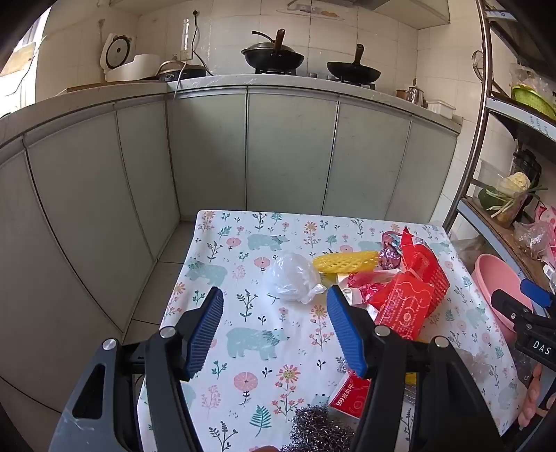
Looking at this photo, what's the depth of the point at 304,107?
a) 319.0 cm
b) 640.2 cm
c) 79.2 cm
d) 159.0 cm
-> c) 79.2 cm
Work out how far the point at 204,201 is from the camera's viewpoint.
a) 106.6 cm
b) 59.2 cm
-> a) 106.6 cm
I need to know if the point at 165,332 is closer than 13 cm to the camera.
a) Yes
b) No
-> a) Yes
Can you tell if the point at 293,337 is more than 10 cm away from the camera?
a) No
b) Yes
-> b) Yes
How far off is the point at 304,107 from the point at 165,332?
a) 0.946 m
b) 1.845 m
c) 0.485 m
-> a) 0.946 m
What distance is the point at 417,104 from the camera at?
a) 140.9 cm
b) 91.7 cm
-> b) 91.7 cm
